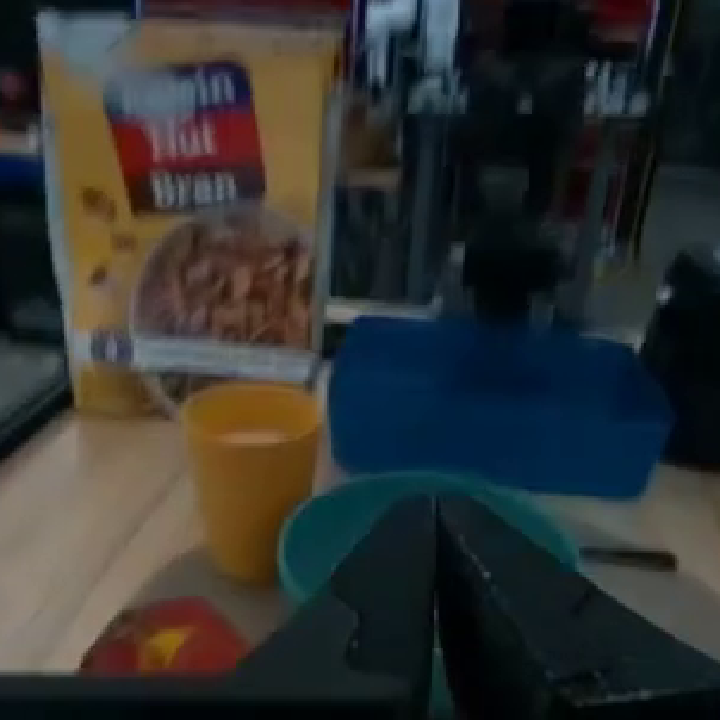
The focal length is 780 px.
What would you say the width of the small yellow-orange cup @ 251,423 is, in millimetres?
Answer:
About 65 millimetres
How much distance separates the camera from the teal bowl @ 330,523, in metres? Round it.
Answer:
About 0.43 metres
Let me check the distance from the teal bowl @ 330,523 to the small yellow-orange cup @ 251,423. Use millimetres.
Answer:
About 90 millimetres
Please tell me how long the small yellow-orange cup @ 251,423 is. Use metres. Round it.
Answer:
About 0.12 metres
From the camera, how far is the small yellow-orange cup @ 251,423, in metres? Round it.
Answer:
About 0.48 metres
